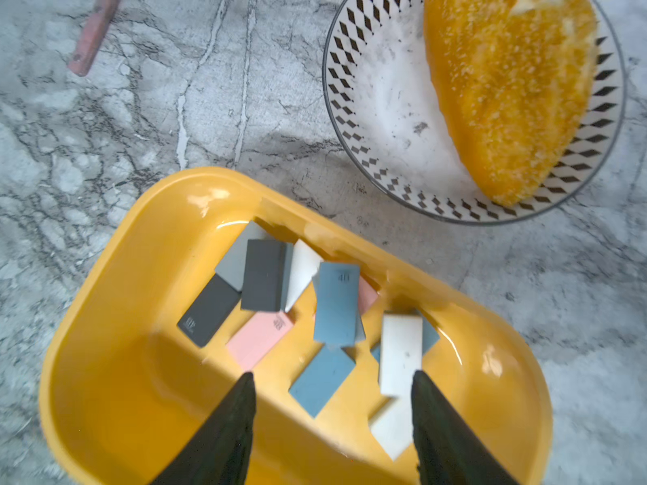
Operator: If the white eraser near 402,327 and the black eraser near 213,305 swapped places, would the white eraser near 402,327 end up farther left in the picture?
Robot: Yes.
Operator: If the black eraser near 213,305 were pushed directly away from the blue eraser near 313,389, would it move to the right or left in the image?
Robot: Left.
